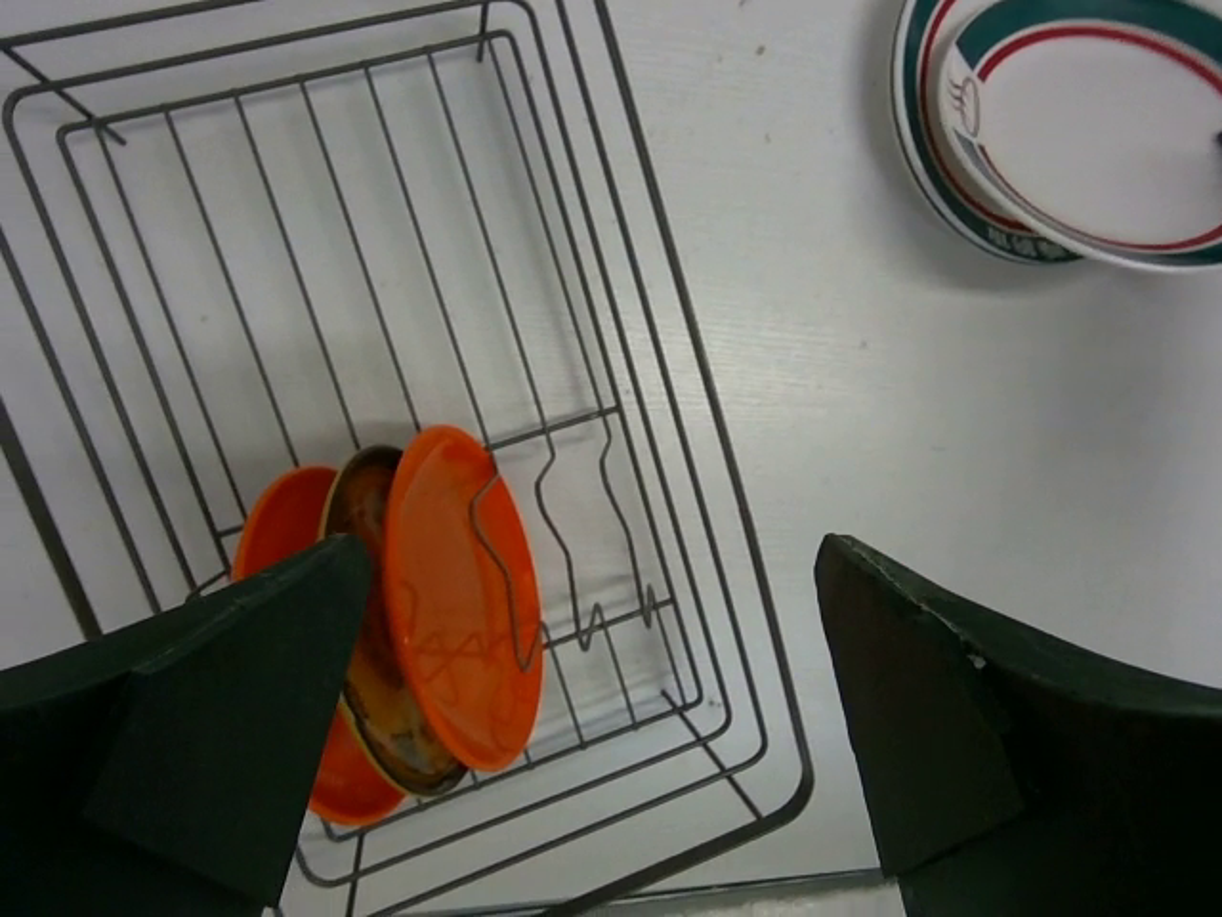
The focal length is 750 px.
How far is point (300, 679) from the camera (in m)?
0.118
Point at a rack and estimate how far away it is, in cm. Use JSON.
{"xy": [319, 234], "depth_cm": 36.7}
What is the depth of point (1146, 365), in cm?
47.6
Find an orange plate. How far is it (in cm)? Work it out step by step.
Location: (455, 600)
Edge pixels: (435, 426), (489, 770)
Apparent size = √((489 − 435)² + (770 − 426)²) = 348 px
Real size ≈ 14.1 cm
Distance from the camera = focal length × real size / apparent size = 750 × 14.1 / 348 = 30.4 cm
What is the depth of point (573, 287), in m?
0.395
